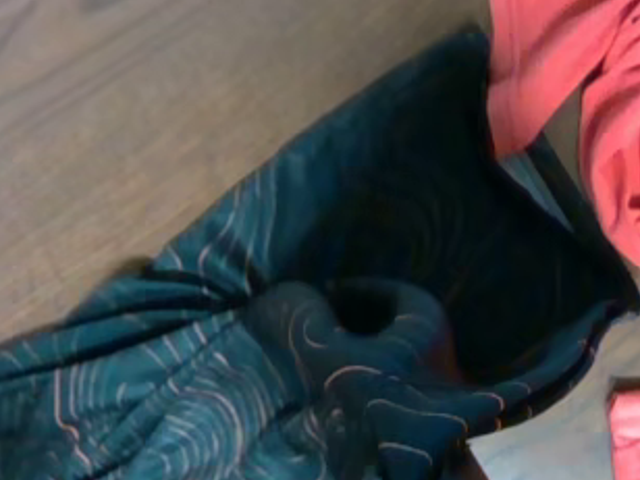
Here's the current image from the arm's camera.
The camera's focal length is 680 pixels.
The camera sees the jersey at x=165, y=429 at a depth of 17.9 in.
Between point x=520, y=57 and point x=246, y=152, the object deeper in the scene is point x=246, y=152.
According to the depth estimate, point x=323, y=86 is 17.9 in from the camera.
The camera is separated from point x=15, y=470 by 19.3 in.
